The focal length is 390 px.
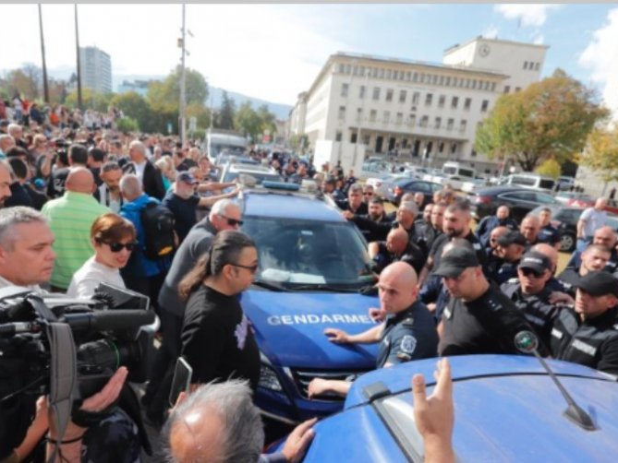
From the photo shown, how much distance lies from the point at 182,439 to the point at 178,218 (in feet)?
13.0

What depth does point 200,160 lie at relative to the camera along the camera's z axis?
10.7 metres

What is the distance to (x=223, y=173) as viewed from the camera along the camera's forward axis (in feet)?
34.5

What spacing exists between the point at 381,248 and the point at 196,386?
323cm

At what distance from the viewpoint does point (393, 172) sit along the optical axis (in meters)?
36.9

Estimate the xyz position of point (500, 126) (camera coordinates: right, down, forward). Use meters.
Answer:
(18.34, -10.08, 38.08)

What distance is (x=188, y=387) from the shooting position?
6.29 ft

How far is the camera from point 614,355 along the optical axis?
95.6 inches

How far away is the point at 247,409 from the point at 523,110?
4234 centimetres

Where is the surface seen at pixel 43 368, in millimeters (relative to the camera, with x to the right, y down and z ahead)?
(-715, 370, 1035)

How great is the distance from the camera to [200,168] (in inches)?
391

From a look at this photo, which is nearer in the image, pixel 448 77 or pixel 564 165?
pixel 564 165

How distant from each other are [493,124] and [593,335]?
42440 mm

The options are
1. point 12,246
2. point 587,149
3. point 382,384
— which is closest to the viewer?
point 382,384

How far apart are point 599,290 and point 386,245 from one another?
7.77 ft

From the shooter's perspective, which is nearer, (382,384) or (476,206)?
(382,384)

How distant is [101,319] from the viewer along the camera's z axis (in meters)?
1.15

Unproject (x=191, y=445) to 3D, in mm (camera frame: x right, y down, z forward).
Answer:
(-335, 609, 1106)

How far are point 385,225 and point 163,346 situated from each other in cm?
421

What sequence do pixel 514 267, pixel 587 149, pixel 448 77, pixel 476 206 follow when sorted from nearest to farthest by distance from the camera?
pixel 514 267
pixel 476 206
pixel 587 149
pixel 448 77

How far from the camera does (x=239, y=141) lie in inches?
851

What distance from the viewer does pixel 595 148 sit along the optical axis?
20.9 metres
